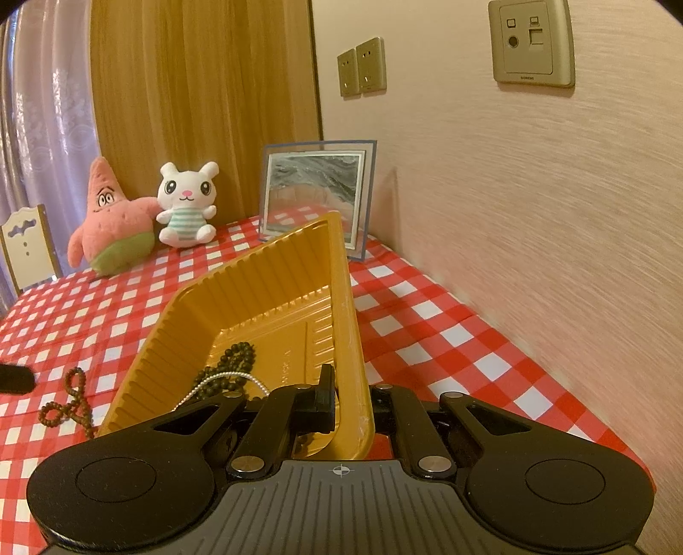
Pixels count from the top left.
<question>The surface at [418, 306] and the tray at [273, 294]: which is further from the camera?
A) the surface at [418, 306]
B) the tray at [273, 294]</question>
<answer>A)</answer>
<question>Give me the direct distance from the surface at [418, 306] to the tray at [273, 294].
A) 672 millimeters
B) 166 millimeters
C) 334 millimeters</question>
<answer>B)</answer>
<question>Distance, the surface at [92, 287] to the surface at [455, 376]?
A) 652 millimeters
B) 940 millimeters</question>
<answer>A)</answer>
<question>Of the two, the surface at [568, 70] and the surface at [159, 54], which one is farther back?
A) the surface at [568, 70]
B) the surface at [159, 54]</question>
<answer>B)</answer>
<question>If you measured from the camera, how much farther would the surface at [246, 217] be than the surface at [496, 209]?
A) 1727 millimeters
B) 851 millimeters
C) 419 millimeters</question>
<answer>C)</answer>
<question>In this picture, how far from the camera is the surface at [455, 376]?
A) 266 millimeters
B) 411 millimeters</question>
<answer>A)</answer>
